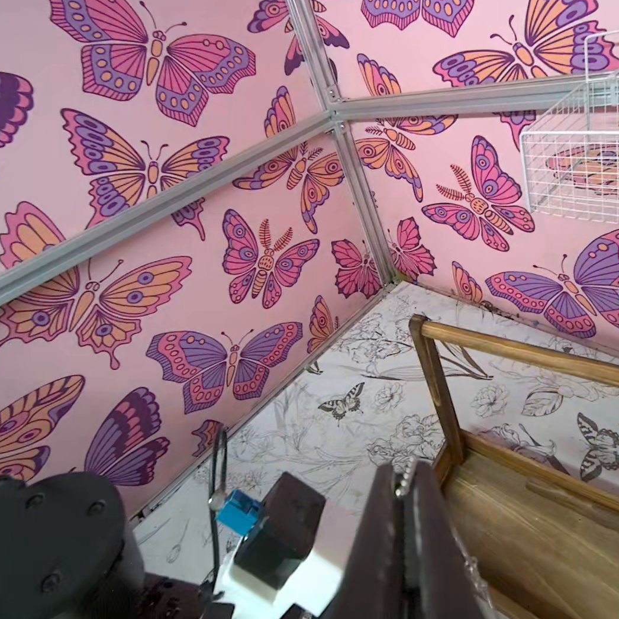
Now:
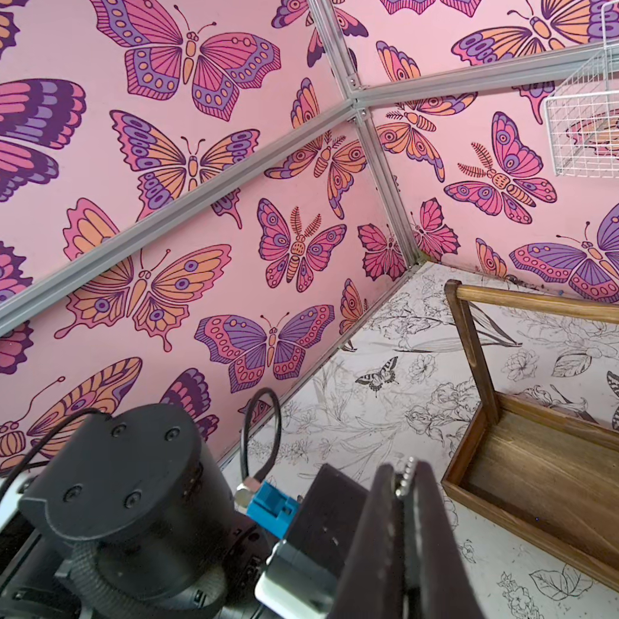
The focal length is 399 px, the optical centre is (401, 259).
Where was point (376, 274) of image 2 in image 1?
[349, 291]
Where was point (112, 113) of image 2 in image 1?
[64, 111]
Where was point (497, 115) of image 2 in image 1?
[477, 139]
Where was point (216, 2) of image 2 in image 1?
[188, 1]
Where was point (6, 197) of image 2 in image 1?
out of view
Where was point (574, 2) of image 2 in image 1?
[558, 30]
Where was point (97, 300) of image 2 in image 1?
[36, 312]
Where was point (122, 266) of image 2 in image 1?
[66, 276]
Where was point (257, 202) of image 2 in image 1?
[223, 213]
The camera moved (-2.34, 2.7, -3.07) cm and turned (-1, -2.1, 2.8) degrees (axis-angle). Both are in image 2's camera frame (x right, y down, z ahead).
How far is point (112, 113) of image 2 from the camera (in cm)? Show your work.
In image 1: (64, 111)
Lens distortion: small, but non-square pixels can throw off triangulation
Depth by eye ≈ 59.7 cm
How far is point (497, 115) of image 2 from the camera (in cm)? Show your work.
In image 1: (477, 139)
Lens distortion: small, but non-square pixels can throw off triangulation
Depth by eye ≈ 67.6 cm
